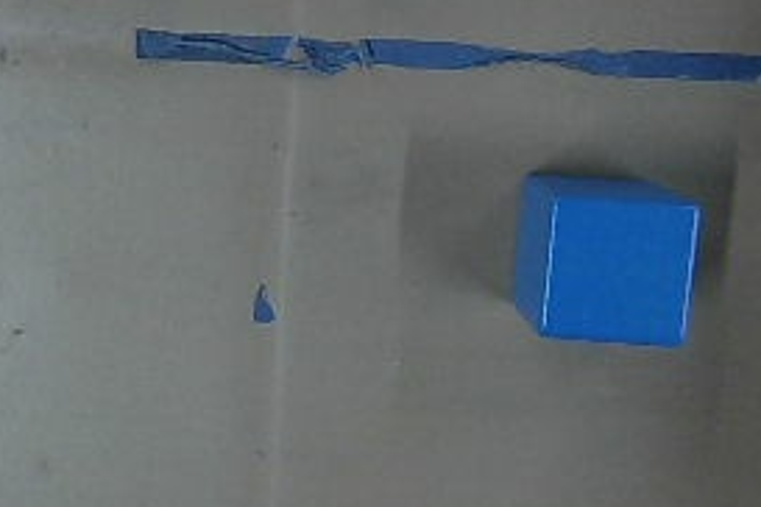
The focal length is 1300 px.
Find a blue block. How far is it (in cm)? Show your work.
Pixel: (603, 254)
Edges: (516, 253), (691, 267)
Size in the image = sqrt((691 - 516)**2 + (267 - 253)**2) = 176 px
Physical size ~ 6.0 cm
Distance = focal length * physical size / size in the image = 1300 * 6.0 / 176 = 44.3 cm
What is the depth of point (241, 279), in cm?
48.3
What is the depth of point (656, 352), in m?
0.485
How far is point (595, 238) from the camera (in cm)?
42.7
